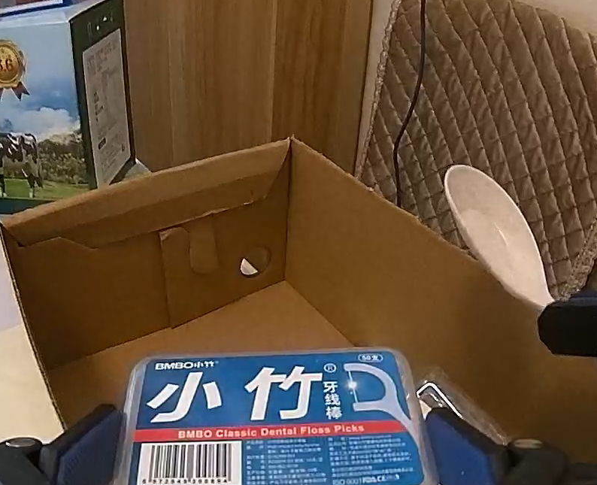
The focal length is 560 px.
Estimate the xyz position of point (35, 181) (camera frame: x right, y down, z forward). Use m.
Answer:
(-0.257, -0.063, 0.508)

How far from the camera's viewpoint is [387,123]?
836 mm

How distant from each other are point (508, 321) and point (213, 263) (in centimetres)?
21.6

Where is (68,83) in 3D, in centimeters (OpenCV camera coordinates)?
(-20.0, -14.2, 45.1)

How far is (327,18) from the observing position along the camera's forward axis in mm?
838

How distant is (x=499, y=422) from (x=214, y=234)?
0.23 meters

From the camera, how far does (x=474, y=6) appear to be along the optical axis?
2.261 feet

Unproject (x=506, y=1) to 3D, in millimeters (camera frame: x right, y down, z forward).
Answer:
(275, -320, 657)

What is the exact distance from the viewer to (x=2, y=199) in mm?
523

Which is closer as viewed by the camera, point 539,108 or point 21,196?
point 21,196

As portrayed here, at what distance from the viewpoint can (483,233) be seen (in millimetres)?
216

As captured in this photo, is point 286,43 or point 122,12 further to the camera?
point 286,43

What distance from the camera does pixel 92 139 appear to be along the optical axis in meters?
0.50

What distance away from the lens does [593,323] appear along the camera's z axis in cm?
16.5

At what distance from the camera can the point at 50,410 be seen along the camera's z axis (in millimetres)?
343

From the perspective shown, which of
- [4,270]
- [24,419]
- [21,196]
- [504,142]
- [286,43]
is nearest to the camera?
[24,419]

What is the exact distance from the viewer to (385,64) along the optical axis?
32.17 inches

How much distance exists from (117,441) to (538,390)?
8.65 inches

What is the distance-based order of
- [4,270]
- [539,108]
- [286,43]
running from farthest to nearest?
1. [286,43]
2. [539,108]
3. [4,270]

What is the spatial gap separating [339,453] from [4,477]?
81 mm

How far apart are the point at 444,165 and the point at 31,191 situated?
1.812ft

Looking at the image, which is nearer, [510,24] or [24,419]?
[24,419]

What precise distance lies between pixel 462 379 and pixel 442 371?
16 mm
